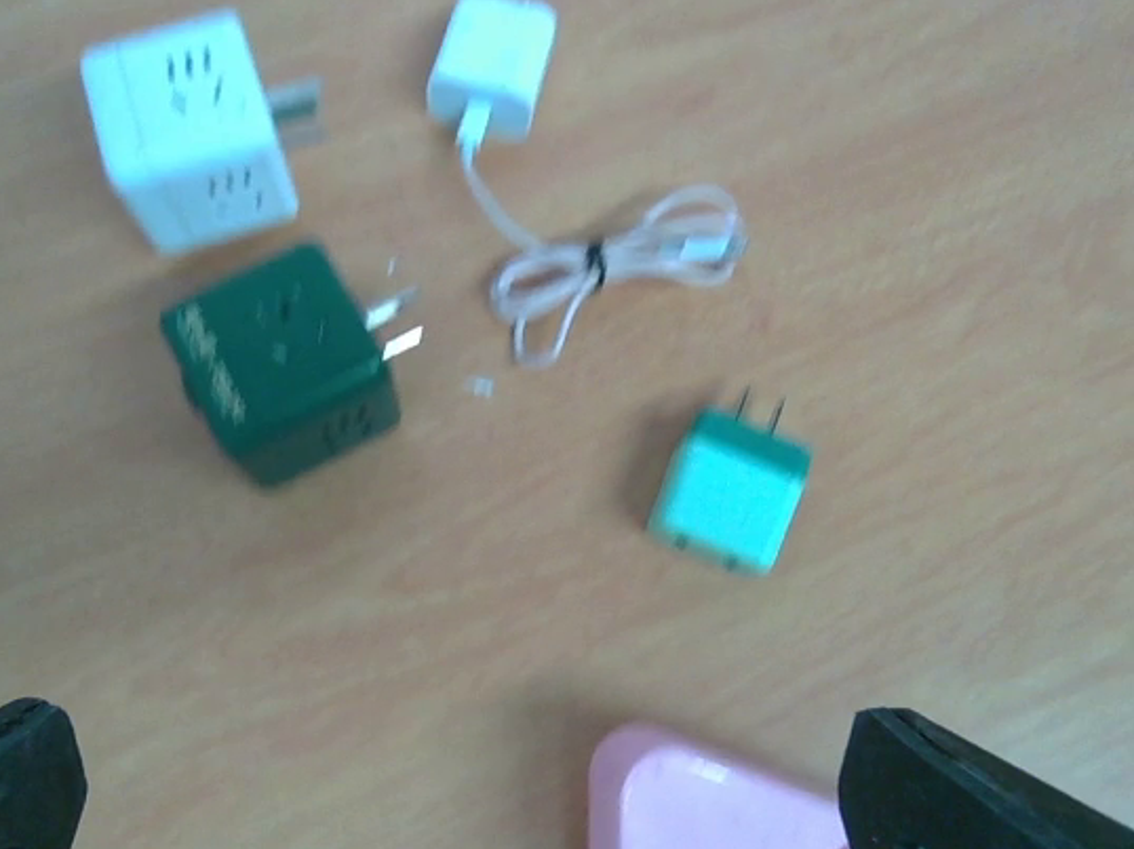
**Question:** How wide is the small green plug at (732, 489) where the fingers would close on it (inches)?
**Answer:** 1.7

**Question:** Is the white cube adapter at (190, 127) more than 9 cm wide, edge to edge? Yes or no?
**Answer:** No.

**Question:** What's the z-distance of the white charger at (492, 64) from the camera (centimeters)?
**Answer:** 31.4

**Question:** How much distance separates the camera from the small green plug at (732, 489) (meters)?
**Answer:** 0.267

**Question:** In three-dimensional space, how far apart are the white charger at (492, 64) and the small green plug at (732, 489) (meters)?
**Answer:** 0.184

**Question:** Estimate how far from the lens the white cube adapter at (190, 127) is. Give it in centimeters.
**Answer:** 27.2

